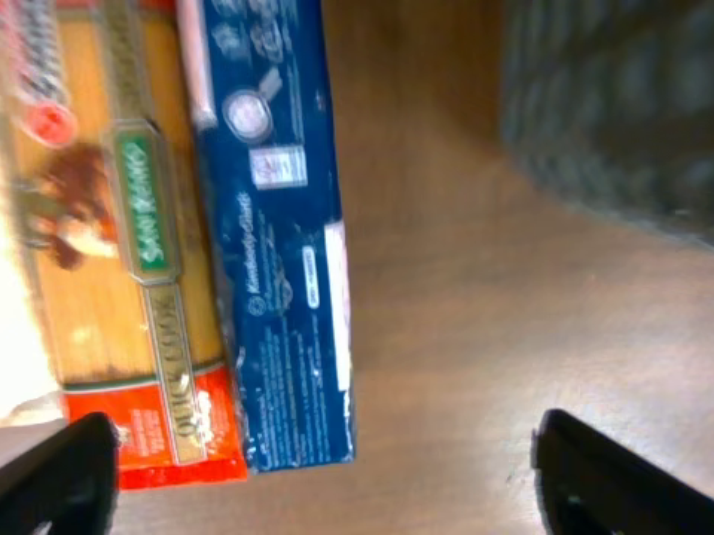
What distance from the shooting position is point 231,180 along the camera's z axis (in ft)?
0.65

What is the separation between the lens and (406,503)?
0.31 m

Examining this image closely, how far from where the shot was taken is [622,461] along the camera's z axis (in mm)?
74

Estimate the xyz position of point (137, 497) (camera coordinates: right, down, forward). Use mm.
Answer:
(-134, 140, 288)

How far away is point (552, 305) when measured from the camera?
0.999 ft

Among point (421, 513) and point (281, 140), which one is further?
point (421, 513)

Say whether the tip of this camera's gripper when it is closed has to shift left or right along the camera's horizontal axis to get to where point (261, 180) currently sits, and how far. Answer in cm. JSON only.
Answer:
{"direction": "left", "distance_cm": 3.6}

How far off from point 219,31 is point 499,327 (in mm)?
224

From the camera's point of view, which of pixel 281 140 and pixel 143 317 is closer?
pixel 281 140

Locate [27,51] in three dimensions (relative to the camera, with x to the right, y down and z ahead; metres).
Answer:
(-0.151, -0.099, 0.215)

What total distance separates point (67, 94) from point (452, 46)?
0.657 ft

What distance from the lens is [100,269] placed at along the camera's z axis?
23.6 centimetres

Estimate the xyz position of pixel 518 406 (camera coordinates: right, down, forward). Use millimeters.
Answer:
(103, 89, 312)

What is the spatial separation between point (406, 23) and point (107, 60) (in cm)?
15.6

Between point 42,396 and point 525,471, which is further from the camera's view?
point 525,471

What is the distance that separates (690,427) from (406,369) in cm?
20.5

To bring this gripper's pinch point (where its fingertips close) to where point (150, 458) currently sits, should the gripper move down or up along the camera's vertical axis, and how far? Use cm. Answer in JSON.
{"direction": "down", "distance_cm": 6.9}

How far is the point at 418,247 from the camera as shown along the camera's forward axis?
0.29m

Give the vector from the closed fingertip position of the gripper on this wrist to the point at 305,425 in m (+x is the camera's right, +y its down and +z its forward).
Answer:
(-0.020, 0.038, 0.123)

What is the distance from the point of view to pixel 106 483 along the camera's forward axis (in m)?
0.09

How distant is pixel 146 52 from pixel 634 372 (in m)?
0.34

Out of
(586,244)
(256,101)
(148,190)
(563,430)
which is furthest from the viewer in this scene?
(586,244)

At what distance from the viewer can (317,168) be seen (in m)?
0.20

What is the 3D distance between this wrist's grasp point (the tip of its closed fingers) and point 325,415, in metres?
0.13

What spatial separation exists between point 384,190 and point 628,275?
16.6cm

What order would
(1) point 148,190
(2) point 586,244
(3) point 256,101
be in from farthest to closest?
1. (2) point 586,244
2. (1) point 148,190
3. (3) point 256,101

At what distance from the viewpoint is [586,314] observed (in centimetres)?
30.8
